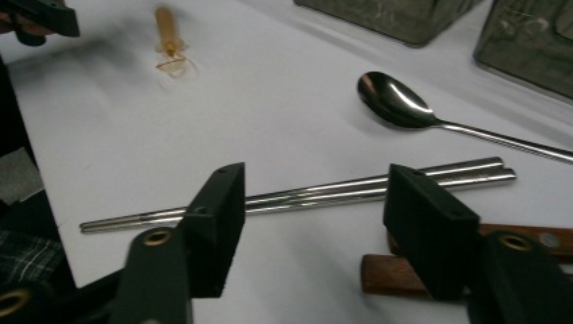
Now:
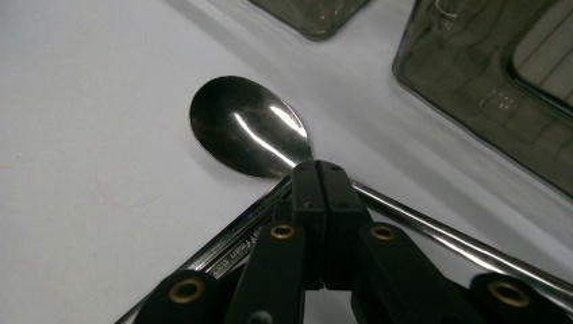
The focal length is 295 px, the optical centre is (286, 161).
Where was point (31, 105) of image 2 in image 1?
[228, 89]
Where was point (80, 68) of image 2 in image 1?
[256, 69]
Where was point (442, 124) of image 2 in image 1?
[513, 86]
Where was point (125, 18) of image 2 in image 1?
[281, 43]
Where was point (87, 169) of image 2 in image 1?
[271, 118]
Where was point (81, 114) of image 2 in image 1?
[262, 91]
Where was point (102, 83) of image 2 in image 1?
[272, 75]
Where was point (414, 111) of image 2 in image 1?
[491, 80]
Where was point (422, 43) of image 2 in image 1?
[495, 34]
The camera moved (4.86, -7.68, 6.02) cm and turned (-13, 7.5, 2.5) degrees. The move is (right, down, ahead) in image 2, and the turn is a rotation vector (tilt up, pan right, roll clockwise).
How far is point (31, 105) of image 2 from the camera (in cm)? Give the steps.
Same point in image 1: (228, 89)
Lens distortion: small
With the camera's turn undone = (228, 89) rotated by (13, -7.5, -2.5) degrees = (174, 12)
Disparity in x = 174 - 31 = 143 px
Pixels from centre = 174 - 286 = -112 px
Depth = (focal length * move right - pixels from centre * move ahead) / disparity = (295 * 4.86 - (-112) * 6.02) / 143 = (1433.7 - (-674.24)) / 143 = 2107.94 / 143 = 14.7 cm
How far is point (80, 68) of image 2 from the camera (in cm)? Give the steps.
Same point in image 1: (256, 69)
Lens distortion: small
With the camera's turn undone = (256, 69) rotated by (13, -7.5, -2.5) degrees = (204, -13)
Disparity in x = 204 - 80 = 124 px
Pixels from centre = 204 - 286 = -82 px
Depth = (focal length * move right - pixels from centre * move ahead) / disparity = (295 * 4.86 - (-82) * 6.02) / 124 = (1433.7 - (-493.64)) / 124 = 1927.34 / 124 = 15.5 cm
